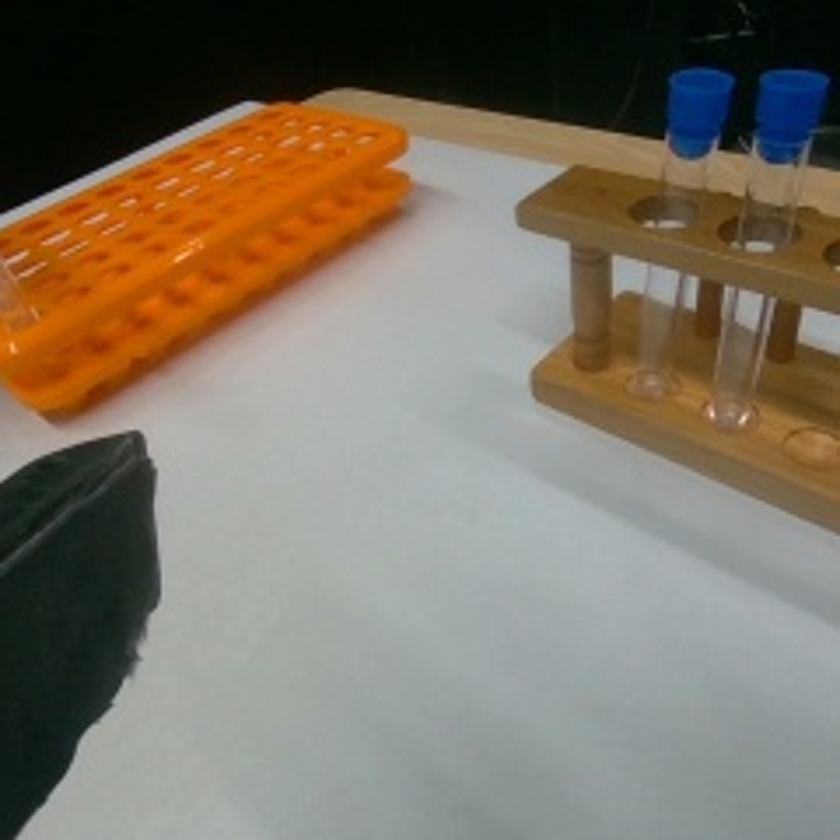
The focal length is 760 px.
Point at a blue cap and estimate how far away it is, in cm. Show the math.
Pixel: (698, 85)
Opposite edges: (694, 153), (703, 69)
Span in pixels = √((703 − 694)² + (153 − 69)²) = 84 px
Actual span ≈ 2.2 cm
Distance = focal length × actual span / span in pixels = 760 × 2.2 / 84 = 19.9 cm
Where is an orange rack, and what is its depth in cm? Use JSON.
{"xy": [141, 260], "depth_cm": 34.6}
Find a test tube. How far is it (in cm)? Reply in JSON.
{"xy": [789, 89], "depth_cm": 18.7}
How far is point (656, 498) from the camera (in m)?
0.26
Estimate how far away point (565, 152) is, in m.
0.53
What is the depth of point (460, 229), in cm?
42.4
